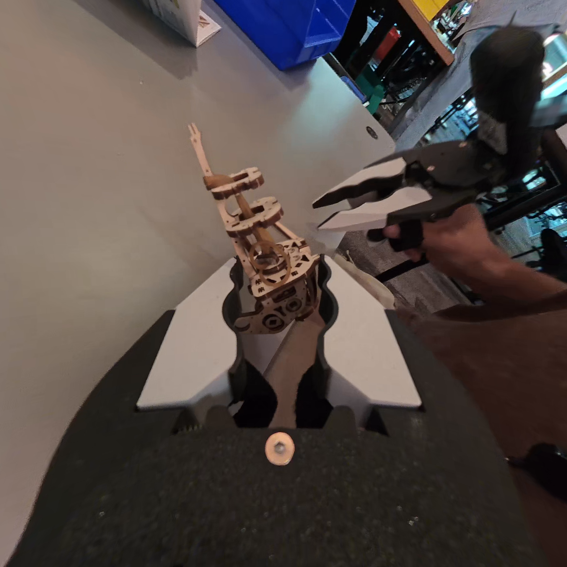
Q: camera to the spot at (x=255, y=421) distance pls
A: Depth: 17.3cm.
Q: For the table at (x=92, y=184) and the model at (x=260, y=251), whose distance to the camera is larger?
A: The table is the farther one.
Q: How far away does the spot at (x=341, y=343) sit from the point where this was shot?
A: Roughly 7.9cm.
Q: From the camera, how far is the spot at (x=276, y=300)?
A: 12.9cm.
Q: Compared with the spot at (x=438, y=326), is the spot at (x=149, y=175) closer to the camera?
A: Yes.
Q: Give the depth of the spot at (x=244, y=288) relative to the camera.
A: It's 20.7cm away.
